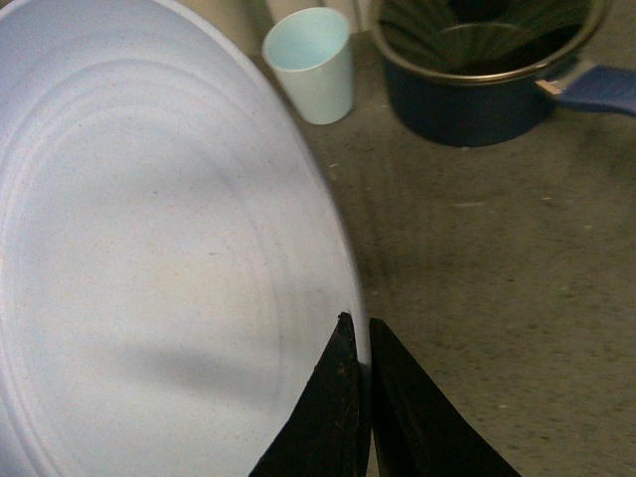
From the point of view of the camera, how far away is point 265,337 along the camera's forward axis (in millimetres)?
120

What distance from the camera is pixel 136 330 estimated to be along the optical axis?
144mm

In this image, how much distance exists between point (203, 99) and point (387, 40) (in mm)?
242

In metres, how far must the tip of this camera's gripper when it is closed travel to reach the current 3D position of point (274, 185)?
0.045

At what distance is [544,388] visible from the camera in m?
0.259

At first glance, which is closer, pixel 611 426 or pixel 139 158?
pixel 139 158

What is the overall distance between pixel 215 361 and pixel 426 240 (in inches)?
9.01

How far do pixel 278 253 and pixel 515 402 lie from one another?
226 mm

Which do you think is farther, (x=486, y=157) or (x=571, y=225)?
(x=486, y=157)

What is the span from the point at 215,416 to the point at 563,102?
0.949 feet

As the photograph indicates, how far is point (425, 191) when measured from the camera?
336mm

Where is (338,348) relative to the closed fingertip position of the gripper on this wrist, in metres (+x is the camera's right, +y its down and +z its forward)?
(-0.004, 0.000, -0.016)

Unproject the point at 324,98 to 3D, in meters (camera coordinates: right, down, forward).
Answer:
(0.006, -0.130, 0.354)

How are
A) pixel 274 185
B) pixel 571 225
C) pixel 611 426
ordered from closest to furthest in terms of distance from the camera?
pixel 274 185, pixel 611 426, pixel 571 225

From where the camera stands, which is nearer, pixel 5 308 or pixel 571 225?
pixel 5 308

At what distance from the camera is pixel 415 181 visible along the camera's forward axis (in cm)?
34.3

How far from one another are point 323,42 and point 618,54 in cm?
25.8

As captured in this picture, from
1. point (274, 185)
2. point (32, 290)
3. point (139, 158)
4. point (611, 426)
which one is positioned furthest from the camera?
point (611, 426)

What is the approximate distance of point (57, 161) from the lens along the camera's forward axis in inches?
6.10

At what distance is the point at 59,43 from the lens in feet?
0.449

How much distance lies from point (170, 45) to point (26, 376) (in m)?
0.152

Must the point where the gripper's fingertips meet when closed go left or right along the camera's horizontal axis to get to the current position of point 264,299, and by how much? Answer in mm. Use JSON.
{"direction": "left", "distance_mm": 24}

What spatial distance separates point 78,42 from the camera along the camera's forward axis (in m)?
0.134

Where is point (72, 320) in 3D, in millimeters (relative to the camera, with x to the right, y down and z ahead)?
(-100, 31, 159)

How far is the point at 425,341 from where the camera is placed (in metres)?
0.287

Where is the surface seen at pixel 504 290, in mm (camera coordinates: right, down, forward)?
(136, 35, 289)

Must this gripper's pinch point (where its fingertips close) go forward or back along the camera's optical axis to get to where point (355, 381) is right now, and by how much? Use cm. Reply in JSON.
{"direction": "back", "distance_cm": 2.3}
